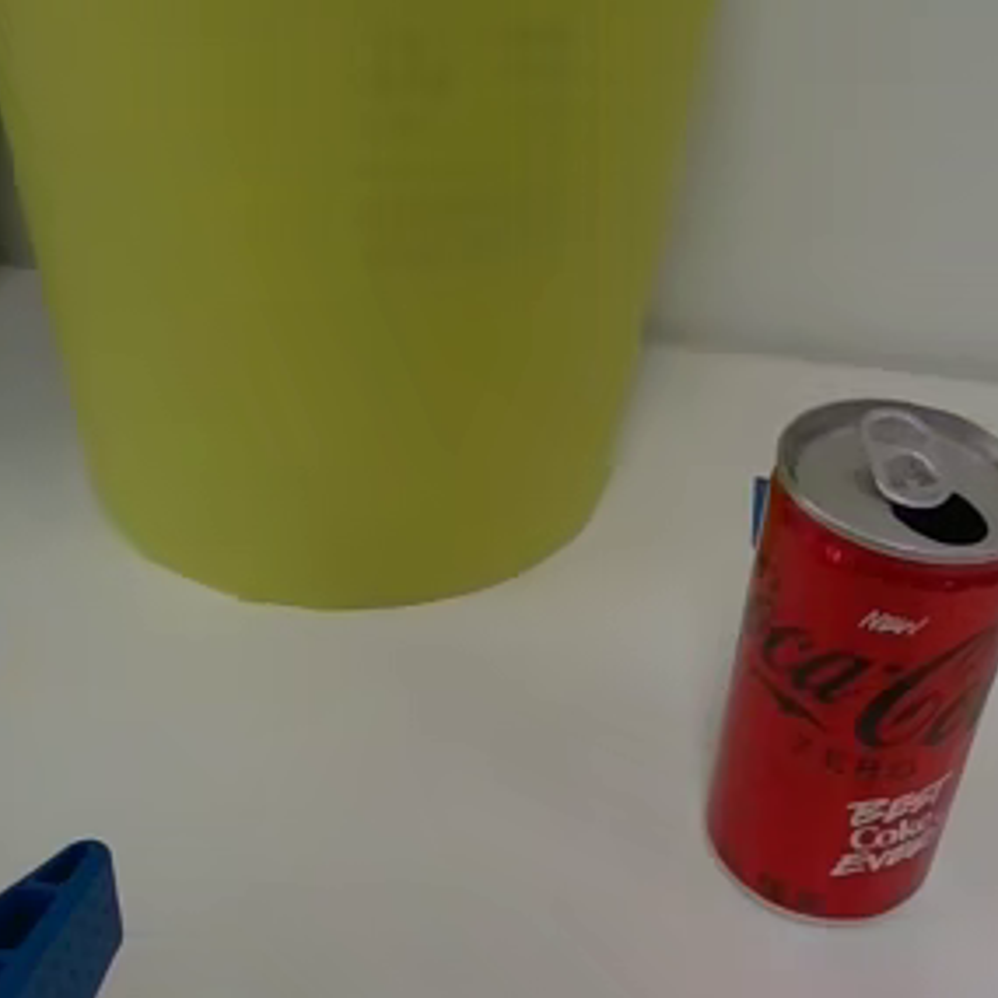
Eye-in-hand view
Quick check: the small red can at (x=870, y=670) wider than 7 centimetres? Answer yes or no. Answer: No.
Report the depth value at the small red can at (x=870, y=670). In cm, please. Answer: Approximately 25.5 centimetres.
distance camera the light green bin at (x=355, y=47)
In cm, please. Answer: Approximately 27.3 centimetres.
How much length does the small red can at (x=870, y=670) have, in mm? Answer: Approximately 112 millimetres.
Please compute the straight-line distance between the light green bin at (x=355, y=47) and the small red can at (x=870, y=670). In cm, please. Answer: Approximately 15.8 centimetres.
